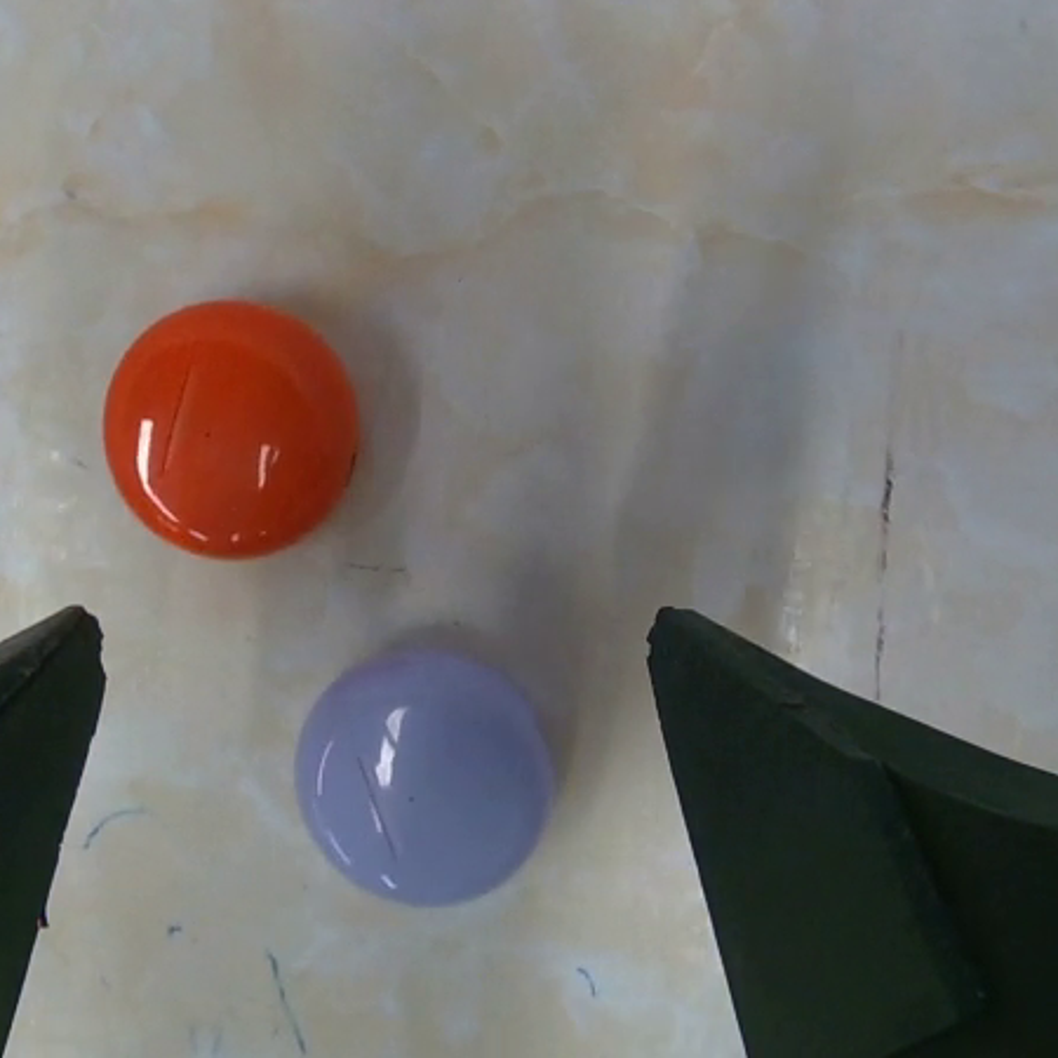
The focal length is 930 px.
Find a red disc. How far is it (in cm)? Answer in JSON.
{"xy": [231, 417], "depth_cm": 16.6}
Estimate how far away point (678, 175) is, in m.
0.17
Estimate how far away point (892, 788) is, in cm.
8.0
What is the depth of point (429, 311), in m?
0.18
